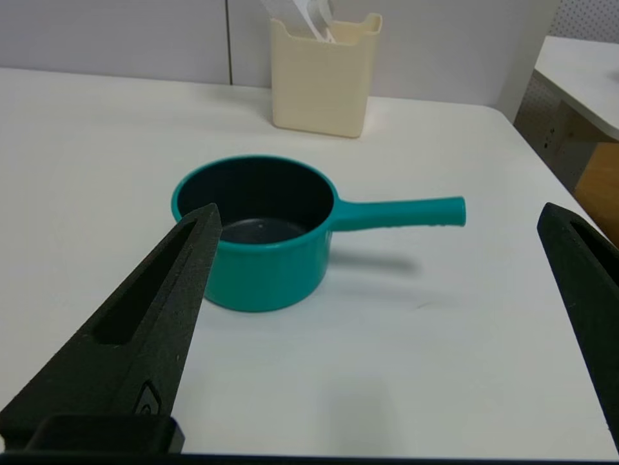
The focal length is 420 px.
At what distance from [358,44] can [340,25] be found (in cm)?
10.5

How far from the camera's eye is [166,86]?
23.25 inches

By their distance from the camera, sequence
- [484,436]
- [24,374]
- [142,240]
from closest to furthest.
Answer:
[484,436], [24,374], [142,240]

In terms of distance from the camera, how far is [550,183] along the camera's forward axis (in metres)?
0.45

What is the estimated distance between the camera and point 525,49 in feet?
1.85

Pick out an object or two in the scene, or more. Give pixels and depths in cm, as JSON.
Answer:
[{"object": "teal saucepan", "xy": [260, 233], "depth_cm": 35.4}]

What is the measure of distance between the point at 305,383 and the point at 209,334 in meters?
0.07

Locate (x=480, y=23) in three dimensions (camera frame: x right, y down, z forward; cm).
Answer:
(22.9, -28.0, 54.3)

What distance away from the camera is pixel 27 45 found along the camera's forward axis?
23.49 inches

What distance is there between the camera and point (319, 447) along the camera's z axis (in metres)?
0.22

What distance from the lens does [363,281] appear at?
317mm

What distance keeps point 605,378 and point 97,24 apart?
670mm

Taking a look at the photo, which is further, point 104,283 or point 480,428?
point 104,283

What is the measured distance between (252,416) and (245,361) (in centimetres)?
3.6

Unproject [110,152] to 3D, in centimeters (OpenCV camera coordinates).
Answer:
(-20.5, -8.3, 45.0)

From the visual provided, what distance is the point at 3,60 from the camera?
2.006 feet

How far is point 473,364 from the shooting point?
265 millimetres
